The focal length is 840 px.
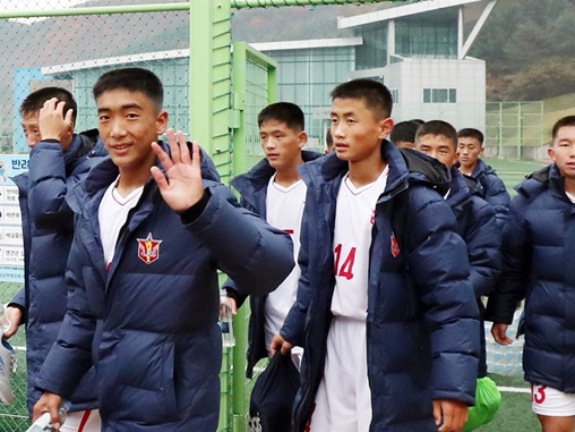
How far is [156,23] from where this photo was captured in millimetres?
4494

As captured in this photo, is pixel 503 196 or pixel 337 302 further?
pixel 503 196

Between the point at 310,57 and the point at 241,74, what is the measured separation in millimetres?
41267

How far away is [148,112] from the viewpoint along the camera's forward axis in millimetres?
2567

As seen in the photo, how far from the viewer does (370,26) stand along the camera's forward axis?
59.5m

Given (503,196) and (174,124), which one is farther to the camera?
(503,196)

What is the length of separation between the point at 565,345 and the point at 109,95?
249 cm

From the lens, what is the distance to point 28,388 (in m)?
3.79

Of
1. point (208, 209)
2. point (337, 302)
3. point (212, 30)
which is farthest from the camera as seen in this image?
point (212, 30)

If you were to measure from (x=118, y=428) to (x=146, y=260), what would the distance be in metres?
0.51

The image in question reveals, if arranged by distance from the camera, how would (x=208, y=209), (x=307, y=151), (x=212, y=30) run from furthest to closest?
(x=307, y=151) → (x=212, y=30) → (x=208, y=209)

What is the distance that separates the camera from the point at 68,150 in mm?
3488

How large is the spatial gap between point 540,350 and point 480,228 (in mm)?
694

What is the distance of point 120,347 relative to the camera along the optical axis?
2479 mm

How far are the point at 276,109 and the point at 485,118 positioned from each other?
4477 cm

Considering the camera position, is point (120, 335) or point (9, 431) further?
point (9, 431)

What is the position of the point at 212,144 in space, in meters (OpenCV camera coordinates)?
(-0.35, -0.33, 3.91)

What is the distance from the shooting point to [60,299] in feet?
11.4

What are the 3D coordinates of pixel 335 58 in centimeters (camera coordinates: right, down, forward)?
(287, -940, 5027)

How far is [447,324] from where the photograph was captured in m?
2.71

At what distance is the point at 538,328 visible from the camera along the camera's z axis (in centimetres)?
402

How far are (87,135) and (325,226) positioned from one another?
1.25m

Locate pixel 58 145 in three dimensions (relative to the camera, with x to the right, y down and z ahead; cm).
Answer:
(-87, -27, 326)
